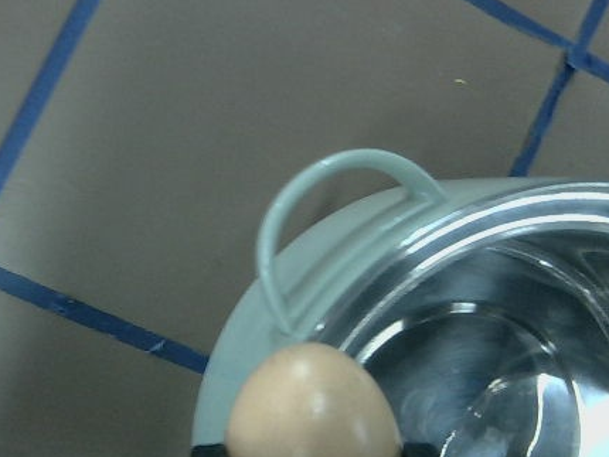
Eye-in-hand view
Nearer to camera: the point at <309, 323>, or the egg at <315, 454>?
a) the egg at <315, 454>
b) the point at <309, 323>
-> a
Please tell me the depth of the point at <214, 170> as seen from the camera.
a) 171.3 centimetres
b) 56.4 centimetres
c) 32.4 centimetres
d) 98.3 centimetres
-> c
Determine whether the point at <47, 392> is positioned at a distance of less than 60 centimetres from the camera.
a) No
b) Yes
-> b
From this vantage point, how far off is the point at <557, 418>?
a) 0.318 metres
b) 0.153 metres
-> a
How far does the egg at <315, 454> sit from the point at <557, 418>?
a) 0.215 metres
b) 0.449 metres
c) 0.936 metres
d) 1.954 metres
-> a
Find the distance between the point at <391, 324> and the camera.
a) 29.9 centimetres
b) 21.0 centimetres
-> a
